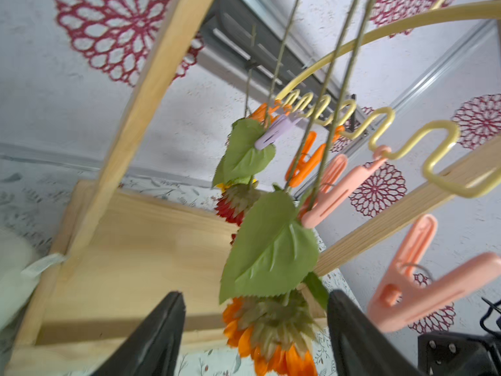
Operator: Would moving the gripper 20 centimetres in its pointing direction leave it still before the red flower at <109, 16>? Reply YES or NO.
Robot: YES
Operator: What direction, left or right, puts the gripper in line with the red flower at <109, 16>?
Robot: left
